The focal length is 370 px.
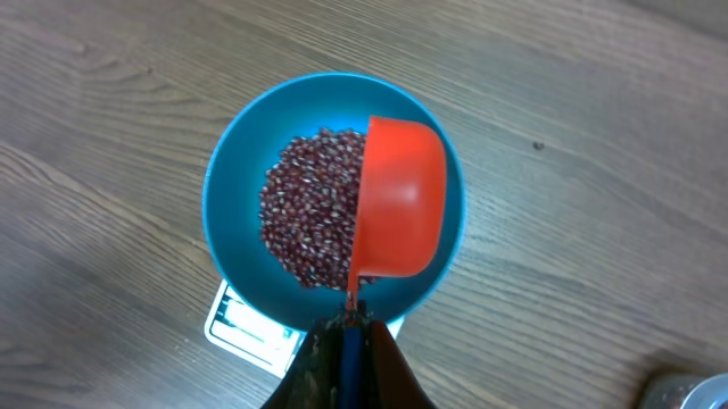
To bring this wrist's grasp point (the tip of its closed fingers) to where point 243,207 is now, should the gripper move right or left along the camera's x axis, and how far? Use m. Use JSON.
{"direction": "left", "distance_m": 0.087}

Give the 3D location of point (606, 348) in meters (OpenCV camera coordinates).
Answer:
(0.206, 0.122, 0.306)

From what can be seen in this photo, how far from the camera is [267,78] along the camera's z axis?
350mm

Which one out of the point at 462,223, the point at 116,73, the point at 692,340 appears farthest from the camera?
the point at 116,73

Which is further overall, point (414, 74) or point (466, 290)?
point (414, 74)

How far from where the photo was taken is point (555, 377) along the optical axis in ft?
1.006

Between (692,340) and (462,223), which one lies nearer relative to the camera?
(462,223)

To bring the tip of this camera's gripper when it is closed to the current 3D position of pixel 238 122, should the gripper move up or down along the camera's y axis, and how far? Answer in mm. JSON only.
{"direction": "up", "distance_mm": 87}

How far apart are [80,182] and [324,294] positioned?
10.66 inches

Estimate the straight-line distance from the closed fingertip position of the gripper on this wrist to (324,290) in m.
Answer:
0.190

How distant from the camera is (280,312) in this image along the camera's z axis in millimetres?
238

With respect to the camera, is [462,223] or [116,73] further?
[116,73]

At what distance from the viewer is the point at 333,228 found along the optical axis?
0.277m

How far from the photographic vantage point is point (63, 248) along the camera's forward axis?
1.141ft

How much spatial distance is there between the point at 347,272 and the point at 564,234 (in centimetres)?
19.2

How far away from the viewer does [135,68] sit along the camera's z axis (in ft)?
1.183

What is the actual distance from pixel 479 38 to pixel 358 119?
0.500 ft

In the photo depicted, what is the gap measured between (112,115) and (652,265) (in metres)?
0.512

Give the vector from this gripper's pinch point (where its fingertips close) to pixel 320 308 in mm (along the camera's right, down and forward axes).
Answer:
(-28, 40, 165)

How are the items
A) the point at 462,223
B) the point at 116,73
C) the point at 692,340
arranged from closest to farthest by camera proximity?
the point at 462,223 → the point at 692,340 → the point at 116,73

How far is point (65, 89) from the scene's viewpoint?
0.364m

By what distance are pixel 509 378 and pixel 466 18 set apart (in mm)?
324

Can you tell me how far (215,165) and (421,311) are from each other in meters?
0.205

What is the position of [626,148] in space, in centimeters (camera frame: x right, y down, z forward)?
(23.3, -4.8, 32.1)

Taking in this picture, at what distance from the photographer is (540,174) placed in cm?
32.4

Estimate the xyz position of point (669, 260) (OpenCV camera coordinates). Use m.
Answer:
(0.261, 0.049, 0.309)

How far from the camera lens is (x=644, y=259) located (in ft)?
1.019
